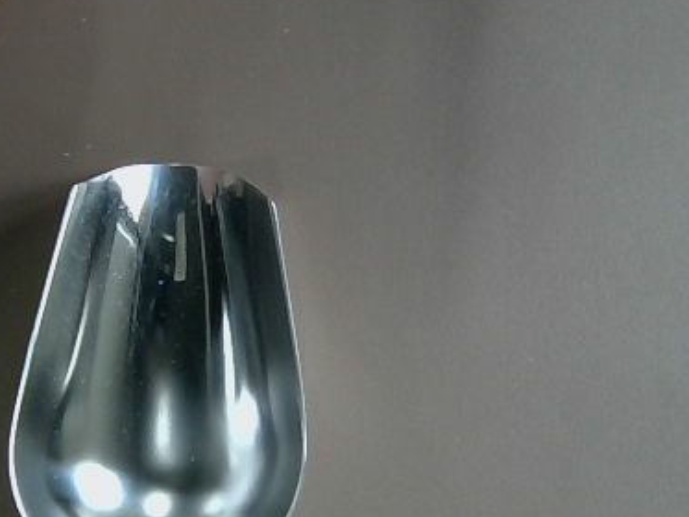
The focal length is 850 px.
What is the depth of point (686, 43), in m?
0.302
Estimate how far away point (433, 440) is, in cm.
32.1
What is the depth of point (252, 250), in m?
0.291
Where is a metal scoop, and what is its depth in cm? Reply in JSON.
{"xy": [157, 451], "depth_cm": 30.0}
